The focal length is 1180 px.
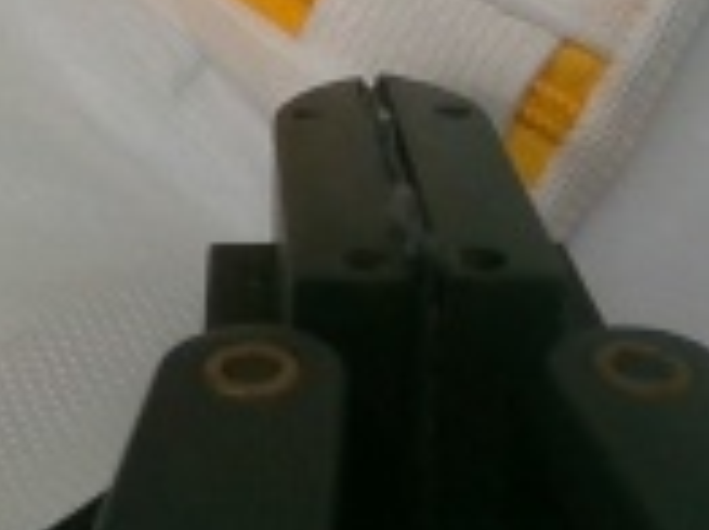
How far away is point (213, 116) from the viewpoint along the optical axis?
10.5 cm

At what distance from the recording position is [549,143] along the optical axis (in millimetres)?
93

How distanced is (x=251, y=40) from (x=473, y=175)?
0.109 feet

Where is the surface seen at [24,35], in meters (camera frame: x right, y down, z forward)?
(-0.034, -0.024, 0.118)

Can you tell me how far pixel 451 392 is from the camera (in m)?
0.074

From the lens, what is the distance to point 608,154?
0.093 m

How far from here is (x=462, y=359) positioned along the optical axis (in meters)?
0.073

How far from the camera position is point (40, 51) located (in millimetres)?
116

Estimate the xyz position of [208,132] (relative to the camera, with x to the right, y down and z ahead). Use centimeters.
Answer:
(-1.3, -1.2, 10.5)

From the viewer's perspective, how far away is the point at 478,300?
0.071 meters

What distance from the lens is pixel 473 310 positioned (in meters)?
0.072

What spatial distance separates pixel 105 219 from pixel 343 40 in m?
0.027

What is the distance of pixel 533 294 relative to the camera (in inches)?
2.83

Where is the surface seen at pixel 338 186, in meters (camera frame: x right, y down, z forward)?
(-0.001, -0.005, 0.078)
